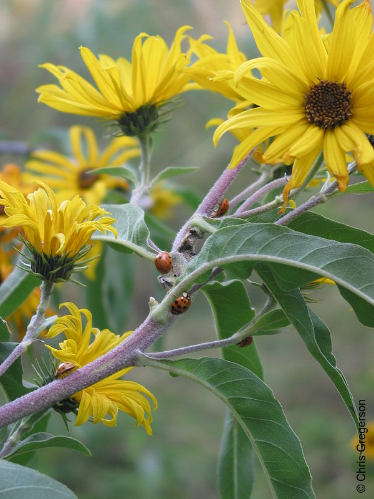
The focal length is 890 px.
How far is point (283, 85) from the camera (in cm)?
32.2
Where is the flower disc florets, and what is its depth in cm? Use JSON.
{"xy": [328, 103], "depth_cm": 31.8}
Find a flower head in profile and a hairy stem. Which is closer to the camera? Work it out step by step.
Flower head in profile: pixel (123, 83), depth ~ 41.1 cm
Hairy stem: pixel (314, 199), depth ~ 32.7 cm
Comparison: 32.7 < 41.1
Closer to the camera: hairy stem
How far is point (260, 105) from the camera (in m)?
0.320
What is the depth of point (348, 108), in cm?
32.1
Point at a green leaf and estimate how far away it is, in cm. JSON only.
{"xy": [311, 335], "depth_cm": 31.1}
